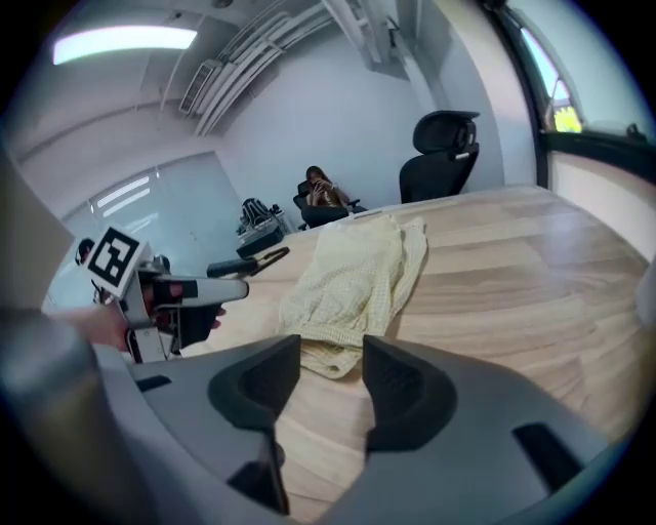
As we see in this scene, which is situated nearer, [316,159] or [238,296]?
[238,296]

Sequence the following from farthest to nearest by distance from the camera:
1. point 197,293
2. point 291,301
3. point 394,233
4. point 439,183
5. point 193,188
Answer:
1. point 193,188
2. point 439,183
3. point 394,233
4. point 291,301
5. point 197,293

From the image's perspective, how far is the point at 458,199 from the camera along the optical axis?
38.5 cm

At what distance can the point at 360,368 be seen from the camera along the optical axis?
146mm

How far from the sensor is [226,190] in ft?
7.163

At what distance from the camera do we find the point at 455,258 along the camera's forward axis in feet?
0.693

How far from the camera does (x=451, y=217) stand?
31.5cm

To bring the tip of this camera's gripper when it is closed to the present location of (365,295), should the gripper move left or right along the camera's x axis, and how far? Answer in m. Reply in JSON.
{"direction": "right", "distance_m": 0.059}

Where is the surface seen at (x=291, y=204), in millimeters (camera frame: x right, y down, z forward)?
(-524, -795, 2148)

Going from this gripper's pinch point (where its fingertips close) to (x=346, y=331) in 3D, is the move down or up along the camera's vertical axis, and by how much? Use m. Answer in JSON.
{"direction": "down", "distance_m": 0.031}

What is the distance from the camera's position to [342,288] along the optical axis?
0.238 m

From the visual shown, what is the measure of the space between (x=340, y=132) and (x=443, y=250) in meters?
1.877

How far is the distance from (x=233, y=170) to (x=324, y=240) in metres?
2.751

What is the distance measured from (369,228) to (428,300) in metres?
0.269

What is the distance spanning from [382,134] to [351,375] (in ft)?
6.456

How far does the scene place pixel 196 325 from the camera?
5.84 inches

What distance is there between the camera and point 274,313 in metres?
0.287

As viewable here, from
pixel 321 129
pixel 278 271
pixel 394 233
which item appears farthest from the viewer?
pixel 321 129

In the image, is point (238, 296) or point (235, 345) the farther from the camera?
point (235, 345)

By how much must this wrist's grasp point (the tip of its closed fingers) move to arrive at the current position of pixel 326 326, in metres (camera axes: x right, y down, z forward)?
(0.006, 0.028, 0.070)

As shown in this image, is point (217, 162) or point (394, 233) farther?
point (217, 162)

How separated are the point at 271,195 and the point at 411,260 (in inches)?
93.83

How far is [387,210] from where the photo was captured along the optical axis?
53.6cm

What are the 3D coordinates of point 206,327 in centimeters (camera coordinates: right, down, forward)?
(-15.5, 8.8, 15.8)

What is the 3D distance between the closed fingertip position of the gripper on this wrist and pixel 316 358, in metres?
0.086

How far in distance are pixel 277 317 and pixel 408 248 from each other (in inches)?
11.18

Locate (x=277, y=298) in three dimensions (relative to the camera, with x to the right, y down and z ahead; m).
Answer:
(-0.111, 0.088, 0.326)
